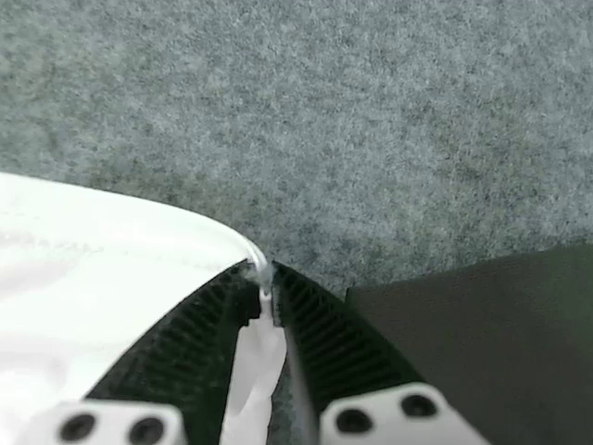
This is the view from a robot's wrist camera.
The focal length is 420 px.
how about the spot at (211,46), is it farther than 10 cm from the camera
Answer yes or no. yes
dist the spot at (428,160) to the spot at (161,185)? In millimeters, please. roughly 106 mm
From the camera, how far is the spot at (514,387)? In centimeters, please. roughly 15.4 cm
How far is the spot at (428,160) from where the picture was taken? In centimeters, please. roughly 17.2 cm
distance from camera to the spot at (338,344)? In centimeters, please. roughly 9.7 cm
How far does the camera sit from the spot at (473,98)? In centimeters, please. roughly 17.7 cm
